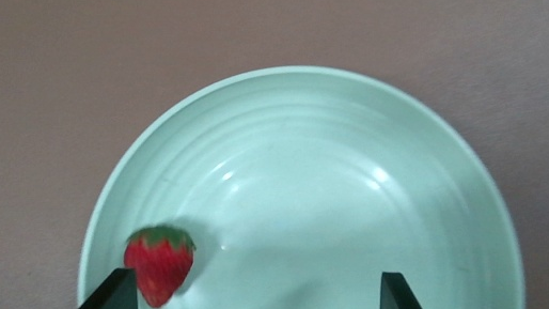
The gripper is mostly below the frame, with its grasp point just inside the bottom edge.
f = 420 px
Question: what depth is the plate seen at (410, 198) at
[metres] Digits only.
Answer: 0.209

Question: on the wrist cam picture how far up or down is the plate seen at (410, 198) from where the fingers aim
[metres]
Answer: 0.028 up

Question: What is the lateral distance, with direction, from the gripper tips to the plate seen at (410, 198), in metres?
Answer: 0.074 right

